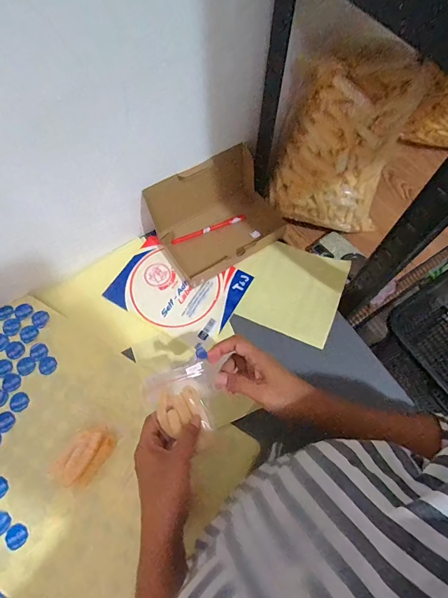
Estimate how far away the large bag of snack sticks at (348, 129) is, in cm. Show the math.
Opposite edges: (382, 47), (311, 225)
Physical size ≈ 29.4 cm
Size in the image = sqrt((382 - 311)^2 + (225 - 47)^2) = 192 px
Focal length ≈ 350 px
Distance = focal length * physical size / size in the image = 350 * 29.4 / 192 = 53.6 cm
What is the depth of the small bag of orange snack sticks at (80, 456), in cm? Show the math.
Opposite edges: (108, 428), (62, 485)
Physical size ≈ 10.0 cm
Size in the image = sqrt((108 - 62)^2 + (485 - 428)^2) = 73 px
Distance = focal length * physical size / size in the image = 350 * 10.0 / 73 = 47.9 cm
